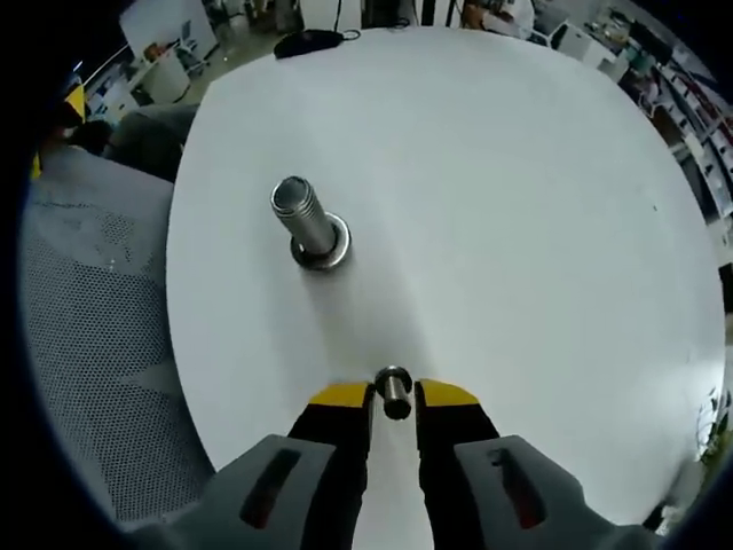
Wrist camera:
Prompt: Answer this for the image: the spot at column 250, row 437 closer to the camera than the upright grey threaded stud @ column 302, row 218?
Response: No.

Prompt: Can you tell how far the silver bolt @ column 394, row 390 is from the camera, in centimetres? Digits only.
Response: 10.7

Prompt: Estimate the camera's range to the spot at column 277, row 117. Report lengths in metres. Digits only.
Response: 0.191

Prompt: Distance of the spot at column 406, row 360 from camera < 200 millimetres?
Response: Yes.

